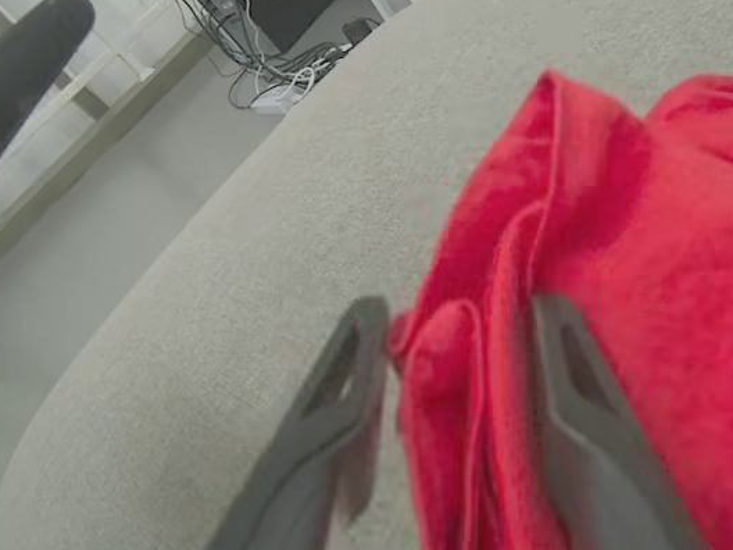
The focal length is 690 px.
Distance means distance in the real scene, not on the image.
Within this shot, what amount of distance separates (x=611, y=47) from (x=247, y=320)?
20.1 centimetres

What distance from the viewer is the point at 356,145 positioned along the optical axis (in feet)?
1.25

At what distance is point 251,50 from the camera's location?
2.28 metres

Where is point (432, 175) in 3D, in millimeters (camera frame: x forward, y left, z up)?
(298, -28, 44)

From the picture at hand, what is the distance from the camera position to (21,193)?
2919 millimetres

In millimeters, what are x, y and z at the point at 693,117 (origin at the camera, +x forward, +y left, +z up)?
(139, -70, 34)

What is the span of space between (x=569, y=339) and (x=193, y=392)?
0.26 metres

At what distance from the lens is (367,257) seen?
28.8 cm

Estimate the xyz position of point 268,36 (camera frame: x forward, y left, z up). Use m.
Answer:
(2.247, 0.322, 0.776)

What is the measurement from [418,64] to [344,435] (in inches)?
14.44

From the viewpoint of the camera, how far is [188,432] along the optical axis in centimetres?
30.2

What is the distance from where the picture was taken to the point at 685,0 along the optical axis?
0.876ft

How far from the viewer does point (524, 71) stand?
1.018 ft

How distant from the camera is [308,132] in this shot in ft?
1.49

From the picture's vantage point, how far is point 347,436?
0.08 metres

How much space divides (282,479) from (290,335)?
218 mm
